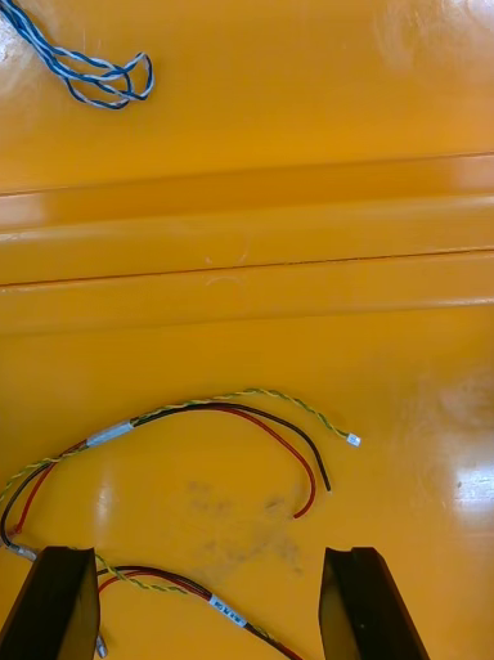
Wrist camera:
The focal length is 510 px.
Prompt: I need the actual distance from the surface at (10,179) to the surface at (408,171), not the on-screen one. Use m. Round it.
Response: 0.14 m

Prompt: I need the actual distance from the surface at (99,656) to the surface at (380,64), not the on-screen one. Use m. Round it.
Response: 0.31 m

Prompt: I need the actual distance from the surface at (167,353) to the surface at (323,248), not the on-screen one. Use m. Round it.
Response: 0.10 m

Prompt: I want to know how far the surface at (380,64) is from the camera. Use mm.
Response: 173 mm

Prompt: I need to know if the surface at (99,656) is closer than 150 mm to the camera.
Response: no

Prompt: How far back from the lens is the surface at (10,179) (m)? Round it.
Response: 0.18 m

